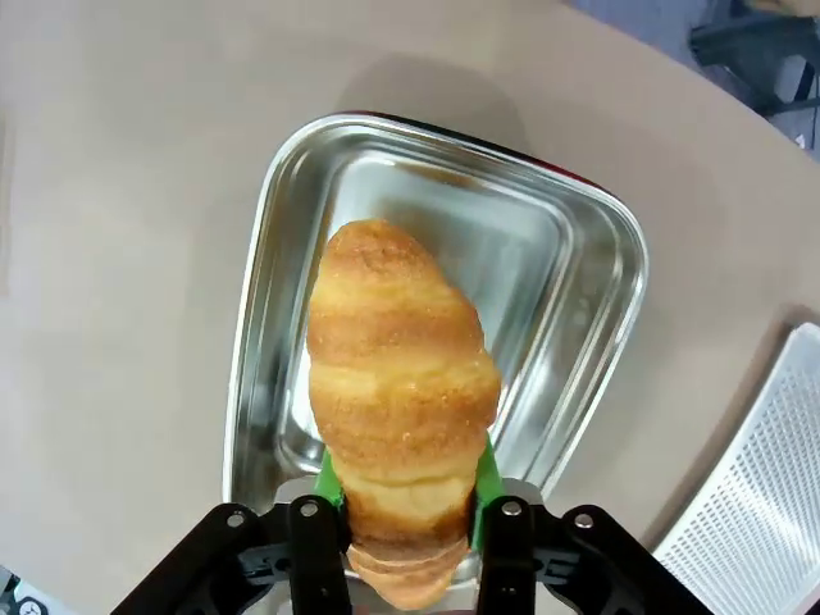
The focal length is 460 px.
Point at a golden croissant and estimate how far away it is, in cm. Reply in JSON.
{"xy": [400, 385], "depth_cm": 10.3}
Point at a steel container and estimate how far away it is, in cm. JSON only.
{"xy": [583, 308], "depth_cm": 17.6}
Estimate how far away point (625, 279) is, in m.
0.15
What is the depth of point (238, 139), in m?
0.18
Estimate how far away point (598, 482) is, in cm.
23.9
